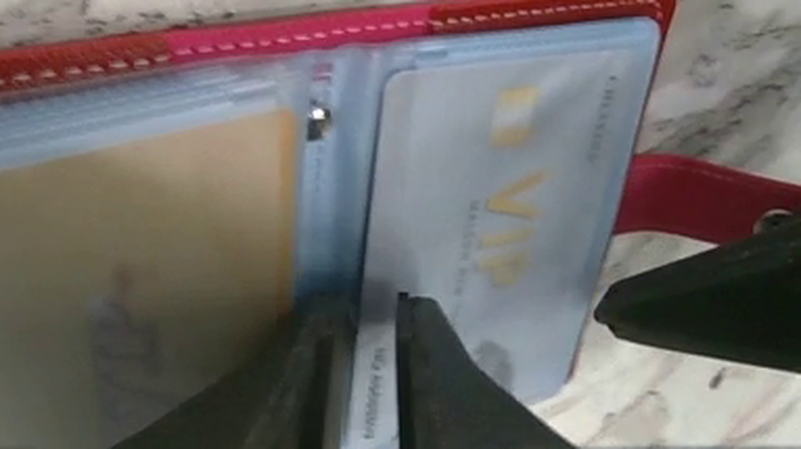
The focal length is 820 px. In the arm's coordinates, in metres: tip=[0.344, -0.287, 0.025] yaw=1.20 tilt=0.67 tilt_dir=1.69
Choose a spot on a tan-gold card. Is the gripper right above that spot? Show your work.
Tan-gold card: pixel (76, 293)
Going straight down, the gripper lands at: (361, 307)
Offset right in the image ≈ -0.047 m
Offset up in the image ≈ 0.030 m
Image right, in the arm's axes = (cos(yaw), sin(yaw)) = (cos(1.20), sin(1.20)) = (0.362, 0.932)
Image up, in the arm's axes = (-sin(yaw), cos(yaw)) = (-0.932, 0.362)
Move = offset right × image right + offset up × image up = -0.047 × (0.362, 0.932) + 0.030 × (-0.932, 0.362) = (-0.045, -0.033) m
New position = tip + move = (0.344, -0.287) + (-0.045, -0.033) = (0.299, -0.320) m
Length of the move = √((-0.045)² + (-0.033)²) = 0.056 m
Lined up (within 0.02 m)? 0.056 ≥ 0.02, so no
